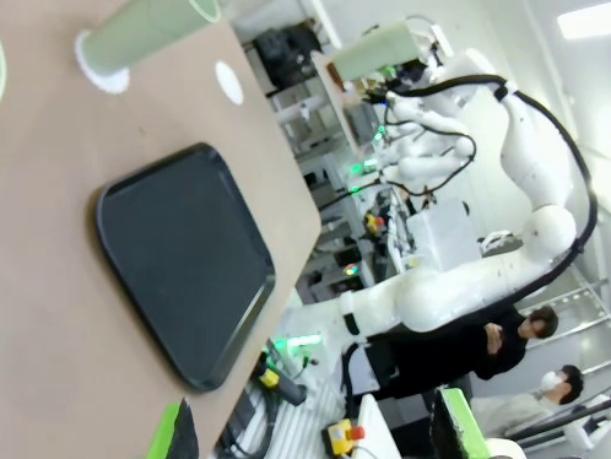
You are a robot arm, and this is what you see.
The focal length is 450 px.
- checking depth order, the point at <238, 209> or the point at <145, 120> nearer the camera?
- the point at <145, 120>
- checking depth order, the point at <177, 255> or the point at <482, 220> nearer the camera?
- the point at <177, 255>
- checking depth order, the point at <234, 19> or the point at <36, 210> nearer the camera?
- the point at <36, 210>
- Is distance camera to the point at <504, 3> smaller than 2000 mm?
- no
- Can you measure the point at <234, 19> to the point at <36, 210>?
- 3893 mm
